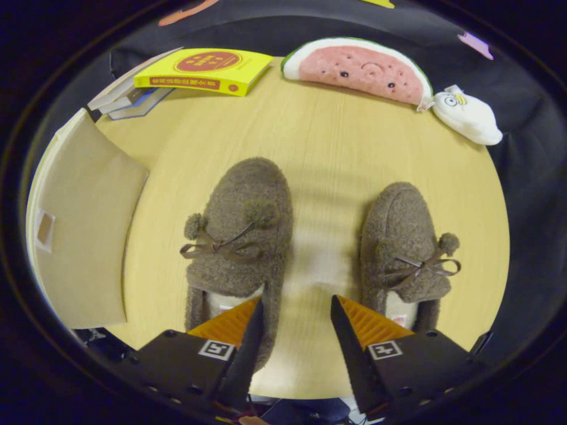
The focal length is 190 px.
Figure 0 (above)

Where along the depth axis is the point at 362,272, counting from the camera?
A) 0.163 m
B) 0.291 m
A
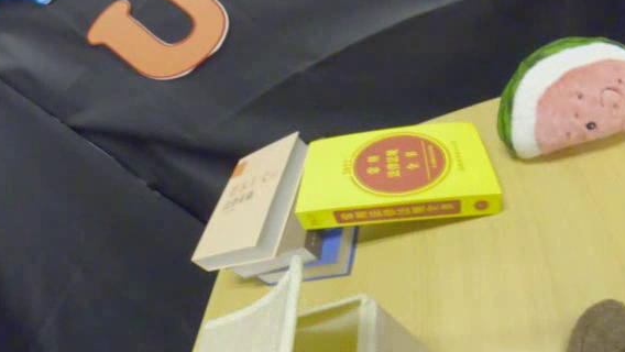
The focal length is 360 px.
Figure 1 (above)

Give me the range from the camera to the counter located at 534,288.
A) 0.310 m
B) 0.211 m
A
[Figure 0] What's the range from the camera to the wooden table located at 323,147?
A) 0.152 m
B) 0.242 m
B
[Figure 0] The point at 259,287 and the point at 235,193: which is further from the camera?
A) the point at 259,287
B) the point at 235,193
B
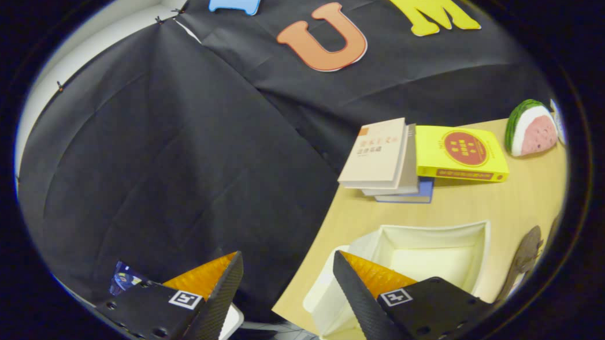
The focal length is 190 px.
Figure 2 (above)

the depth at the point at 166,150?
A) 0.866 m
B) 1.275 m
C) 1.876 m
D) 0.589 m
D
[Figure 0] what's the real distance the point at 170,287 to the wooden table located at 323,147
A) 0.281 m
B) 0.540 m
A
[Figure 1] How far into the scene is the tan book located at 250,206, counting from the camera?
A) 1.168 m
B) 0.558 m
B
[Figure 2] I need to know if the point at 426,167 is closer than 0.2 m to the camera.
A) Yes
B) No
B
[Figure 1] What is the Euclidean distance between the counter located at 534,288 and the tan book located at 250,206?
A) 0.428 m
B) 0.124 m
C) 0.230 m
A
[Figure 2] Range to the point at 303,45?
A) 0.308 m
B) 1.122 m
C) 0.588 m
C
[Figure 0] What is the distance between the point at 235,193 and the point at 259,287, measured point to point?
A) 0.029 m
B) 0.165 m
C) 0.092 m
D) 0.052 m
C
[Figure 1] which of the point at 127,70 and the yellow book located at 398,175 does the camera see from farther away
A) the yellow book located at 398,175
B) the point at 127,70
B
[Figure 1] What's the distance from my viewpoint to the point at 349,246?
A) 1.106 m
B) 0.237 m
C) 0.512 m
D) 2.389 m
C
